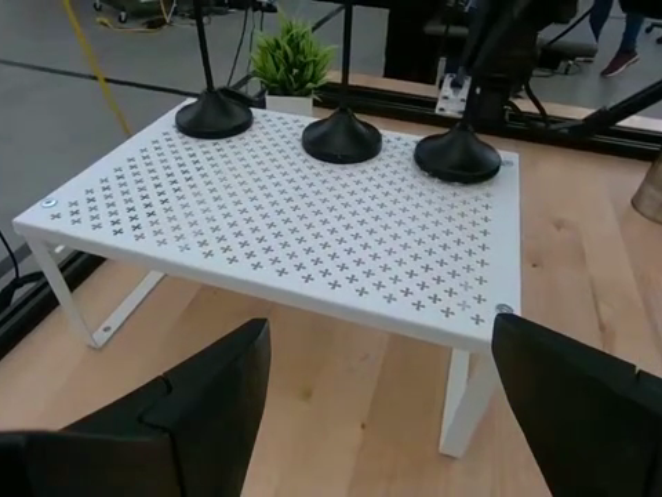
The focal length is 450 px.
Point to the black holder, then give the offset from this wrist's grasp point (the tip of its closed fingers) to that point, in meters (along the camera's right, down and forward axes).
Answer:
(457,152), offset (0.086, -0.094, 0.234)

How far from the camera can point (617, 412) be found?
0.210 feet

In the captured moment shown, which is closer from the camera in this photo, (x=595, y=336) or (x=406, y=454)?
(x=406, y=454)

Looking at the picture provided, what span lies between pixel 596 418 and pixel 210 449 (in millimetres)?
61

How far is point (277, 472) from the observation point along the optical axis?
30.6cm

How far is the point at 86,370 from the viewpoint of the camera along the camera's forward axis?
365 millimetres

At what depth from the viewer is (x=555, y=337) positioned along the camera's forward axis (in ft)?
0.28

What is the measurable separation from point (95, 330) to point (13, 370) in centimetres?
6.6

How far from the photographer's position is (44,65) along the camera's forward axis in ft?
10.71

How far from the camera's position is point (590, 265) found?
47.9 cm

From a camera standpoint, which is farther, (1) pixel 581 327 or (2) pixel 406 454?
(1) pixel 581 327

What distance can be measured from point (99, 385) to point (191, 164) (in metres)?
0.19

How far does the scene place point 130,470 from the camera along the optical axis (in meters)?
0.05

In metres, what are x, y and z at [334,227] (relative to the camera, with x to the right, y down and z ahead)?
(0.002, -0.014, 0.297)

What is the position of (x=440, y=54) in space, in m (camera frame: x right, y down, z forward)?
(0.248, -0.437, 1.003)

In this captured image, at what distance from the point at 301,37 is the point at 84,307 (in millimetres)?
428

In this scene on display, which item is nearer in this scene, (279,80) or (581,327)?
(581,327)

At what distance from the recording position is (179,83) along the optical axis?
2.93 m
